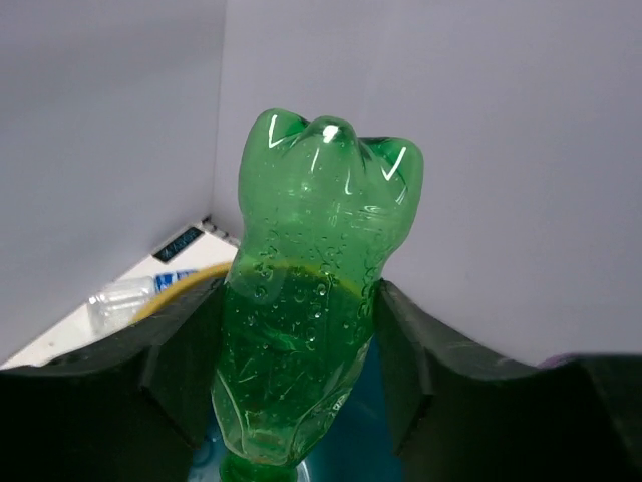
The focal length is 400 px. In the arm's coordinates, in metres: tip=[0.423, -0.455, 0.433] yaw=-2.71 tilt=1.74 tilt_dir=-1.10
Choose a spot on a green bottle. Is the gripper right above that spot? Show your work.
Green bottle: pixel (319, 301)
Spot straight below the gripper: (299, 289)
Offset right in the picture ≈ 0.005 m
Offset up in the picture ≈ -0.016 m
Picture right, in the arm's axes = (cos(yaw), sin(yaw)) = (cos(-2.71), sin(-2.71)) = (-0.908, -0.418)
Picture up, in the arm's axes = (-sin(yaw), cos(yaw)) = (0.418, -0.908)
Move = offset right × picture right + offset up × picture up = 0.005 × (-0.908, -0.418) + (-0.016) × (0.418, -0.908) = (-0.011, 0.012) m
New position = tip + move = (0.423, -0.455) + (-0.011, 0.012) = (0.412, -0.443) m
Length of the move = √((-0.011)² + 0.012²) = 0.016 m
Lined up (within 0.02 m)? 0.016 < 0.02, so yes
